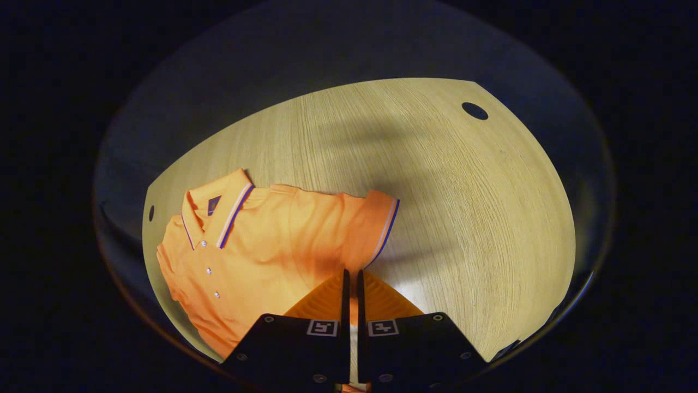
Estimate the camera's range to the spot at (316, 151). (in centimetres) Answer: 21.5 centimetres.
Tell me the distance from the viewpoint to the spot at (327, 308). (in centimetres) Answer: 8.5 centimetres.
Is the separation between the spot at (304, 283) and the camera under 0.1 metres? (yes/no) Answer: No.
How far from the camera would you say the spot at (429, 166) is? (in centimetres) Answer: 18.5 centimetres.
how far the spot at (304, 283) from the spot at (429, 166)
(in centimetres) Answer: 19.9 centimetres.
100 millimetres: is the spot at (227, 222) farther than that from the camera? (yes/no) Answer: Yes.
